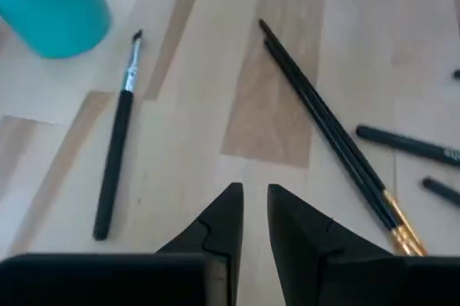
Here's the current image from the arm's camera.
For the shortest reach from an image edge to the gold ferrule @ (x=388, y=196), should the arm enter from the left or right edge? right
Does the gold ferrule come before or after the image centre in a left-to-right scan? after
